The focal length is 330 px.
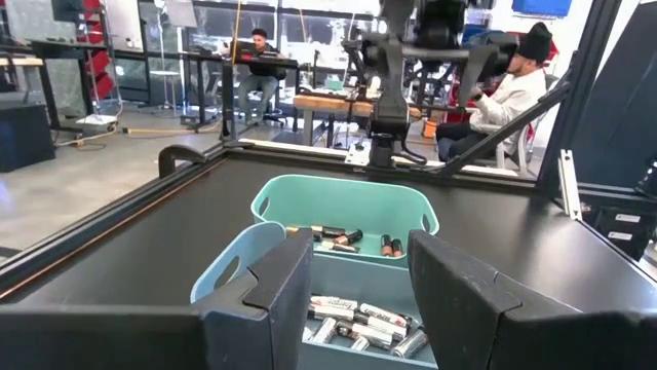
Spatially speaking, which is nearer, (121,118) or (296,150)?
(296,150)

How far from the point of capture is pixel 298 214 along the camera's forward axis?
1.696ft

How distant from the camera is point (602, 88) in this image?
0.845 meters

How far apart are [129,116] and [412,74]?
463.5cm

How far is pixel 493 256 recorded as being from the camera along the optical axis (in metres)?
0.503

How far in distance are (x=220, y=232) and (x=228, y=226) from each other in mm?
21

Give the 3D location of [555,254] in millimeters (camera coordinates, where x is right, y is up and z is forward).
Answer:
(358, -104, 525)

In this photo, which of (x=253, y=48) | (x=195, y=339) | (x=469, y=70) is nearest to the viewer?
(x=195, y=339)

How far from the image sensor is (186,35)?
3.688 m

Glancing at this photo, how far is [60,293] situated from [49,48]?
3.954 metres

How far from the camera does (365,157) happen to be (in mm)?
856

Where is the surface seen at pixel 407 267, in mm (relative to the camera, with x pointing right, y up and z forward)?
(81, -84, 355)

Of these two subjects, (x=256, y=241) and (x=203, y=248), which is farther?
(x=203, y=248)

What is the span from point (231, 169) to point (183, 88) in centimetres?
374.0

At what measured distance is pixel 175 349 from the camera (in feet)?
0.120

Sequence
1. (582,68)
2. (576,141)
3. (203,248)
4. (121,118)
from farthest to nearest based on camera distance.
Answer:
1. (121,118)
2. (576,141)
3. (582,68)
4. (203,248)

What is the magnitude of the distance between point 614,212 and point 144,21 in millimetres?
4321

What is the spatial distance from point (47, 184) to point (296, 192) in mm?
2706

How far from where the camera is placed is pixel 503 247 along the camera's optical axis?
21.03 inches

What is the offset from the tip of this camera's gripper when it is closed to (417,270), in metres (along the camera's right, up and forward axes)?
(0.015, -0.005, -0.014)

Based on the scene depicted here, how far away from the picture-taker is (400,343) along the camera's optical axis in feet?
0.970

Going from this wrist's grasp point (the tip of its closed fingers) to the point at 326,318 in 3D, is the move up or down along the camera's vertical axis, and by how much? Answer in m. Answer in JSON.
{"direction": "down", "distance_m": 0.106}

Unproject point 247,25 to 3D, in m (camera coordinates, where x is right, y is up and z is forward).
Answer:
(-0.912, 1.783, 3.605)

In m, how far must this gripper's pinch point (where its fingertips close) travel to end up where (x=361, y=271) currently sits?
0.244

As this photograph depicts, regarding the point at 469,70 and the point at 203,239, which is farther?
the point at 203,239

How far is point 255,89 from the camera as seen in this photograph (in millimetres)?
3577

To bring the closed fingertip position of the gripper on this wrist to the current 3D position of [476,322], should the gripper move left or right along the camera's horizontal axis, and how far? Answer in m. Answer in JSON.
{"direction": "right", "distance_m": 0.019}
